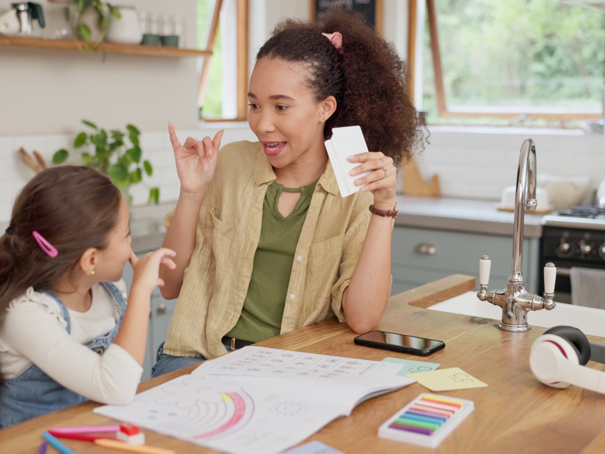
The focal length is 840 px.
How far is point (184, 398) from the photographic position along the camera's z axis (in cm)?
140

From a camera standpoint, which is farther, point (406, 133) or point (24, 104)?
point (24, 104)

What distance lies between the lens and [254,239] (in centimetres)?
210

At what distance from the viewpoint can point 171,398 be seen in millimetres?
1408

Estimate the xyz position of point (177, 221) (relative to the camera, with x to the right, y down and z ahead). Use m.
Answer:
(-0.31, -0.01, 2.10)

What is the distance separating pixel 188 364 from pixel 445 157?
2.96m

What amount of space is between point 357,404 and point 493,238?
249 cm

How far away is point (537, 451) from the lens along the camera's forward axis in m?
1.24

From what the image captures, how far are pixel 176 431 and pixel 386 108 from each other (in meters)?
1.19

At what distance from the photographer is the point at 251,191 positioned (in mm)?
2143

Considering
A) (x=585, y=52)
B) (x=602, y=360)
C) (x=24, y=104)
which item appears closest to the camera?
(x=602, y=360)

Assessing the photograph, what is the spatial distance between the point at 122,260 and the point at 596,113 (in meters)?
3.43

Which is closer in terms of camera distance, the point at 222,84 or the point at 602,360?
the point at 602,360

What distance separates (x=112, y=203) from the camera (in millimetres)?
1654

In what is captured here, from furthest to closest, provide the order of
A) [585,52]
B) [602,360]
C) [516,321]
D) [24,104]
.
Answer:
[585,52]
[24,104]
[516,321]
[602,360]

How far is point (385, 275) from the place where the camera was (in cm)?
194

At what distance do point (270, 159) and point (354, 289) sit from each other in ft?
1.41

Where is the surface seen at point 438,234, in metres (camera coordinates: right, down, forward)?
(0.63, 0.04, 3.92)

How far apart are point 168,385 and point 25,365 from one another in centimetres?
30

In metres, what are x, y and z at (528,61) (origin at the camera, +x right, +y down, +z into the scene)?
(1.24, -0.91, 4.65)

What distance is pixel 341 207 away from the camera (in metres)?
2.09

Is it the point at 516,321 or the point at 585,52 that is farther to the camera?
the point at 585,52

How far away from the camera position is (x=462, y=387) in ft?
5.01
